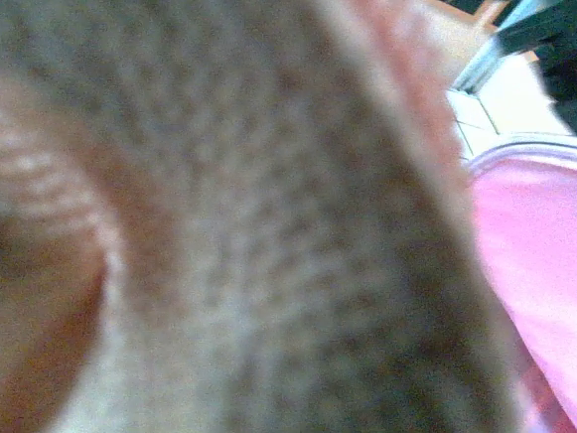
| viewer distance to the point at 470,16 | 74.8 cm |
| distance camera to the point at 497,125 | 78.4 cm |
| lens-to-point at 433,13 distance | 73.3 cm |
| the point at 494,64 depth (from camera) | 81.1 cm |
